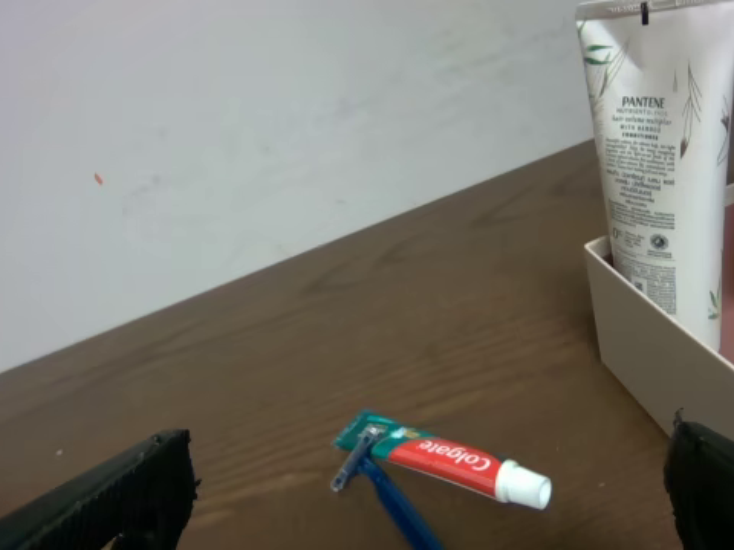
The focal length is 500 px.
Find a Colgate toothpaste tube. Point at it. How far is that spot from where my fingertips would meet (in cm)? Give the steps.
Where the fingertips would meet: at (414, 451), depth ≈ 9.5 cm
Colgate toothpaste tube: at (407, 448), depth ≈ 29.4 cm
Forward = object depth - fingertip depth = 29.4 - 9.5 = 19.9 cm
Right of the fingertips ≈ -0.6 cm
Down from the fingertips ≈ 6.8 cm
Straight-line distance = sqrt(forward^2 + right^2 + down^2) = sqrt(19.9^2 + (-0.6)^2 + 6.8^2) = 21.0 cm
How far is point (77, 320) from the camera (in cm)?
59.7
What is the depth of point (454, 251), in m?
0.509
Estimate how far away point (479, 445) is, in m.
0.303
